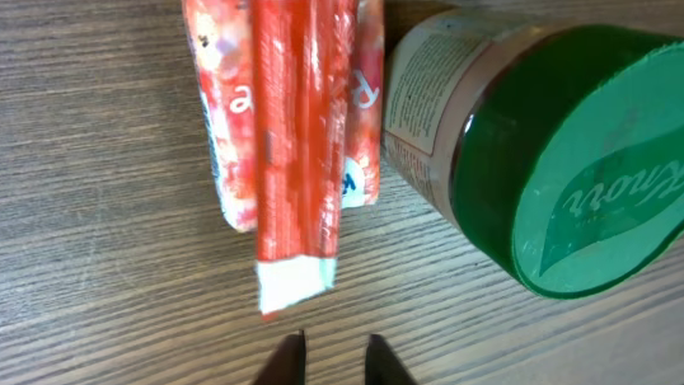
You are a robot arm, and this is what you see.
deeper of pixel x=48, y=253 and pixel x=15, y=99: pixel x=48, y=253
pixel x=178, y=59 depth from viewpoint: 12.8 cm
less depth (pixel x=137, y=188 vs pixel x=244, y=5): pixel x=244, y=5
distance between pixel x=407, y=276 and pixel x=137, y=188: 12.9 cm
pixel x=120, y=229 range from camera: 14.6 cm
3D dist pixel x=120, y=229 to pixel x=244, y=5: 9.4 cm
